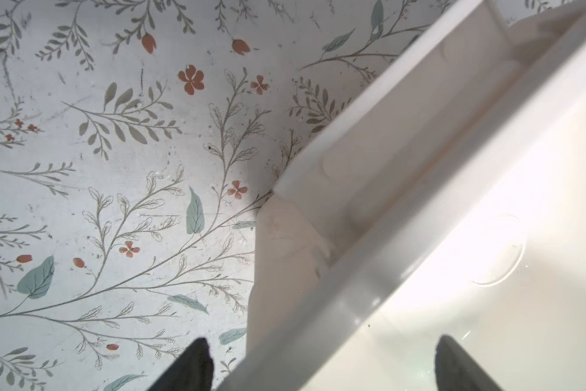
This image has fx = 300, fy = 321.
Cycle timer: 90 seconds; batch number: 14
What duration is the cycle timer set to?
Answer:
The cycle timer is set to 90 seconds.
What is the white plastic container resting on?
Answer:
The white plastic container is on a surface with a floral pattern.
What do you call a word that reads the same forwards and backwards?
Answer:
A palindrome
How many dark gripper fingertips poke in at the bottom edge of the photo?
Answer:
Two
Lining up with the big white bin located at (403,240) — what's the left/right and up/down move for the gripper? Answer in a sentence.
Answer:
Move the gripper 2.1 cm to the right and 4.2 cm up.
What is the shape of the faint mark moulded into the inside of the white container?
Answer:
A circle
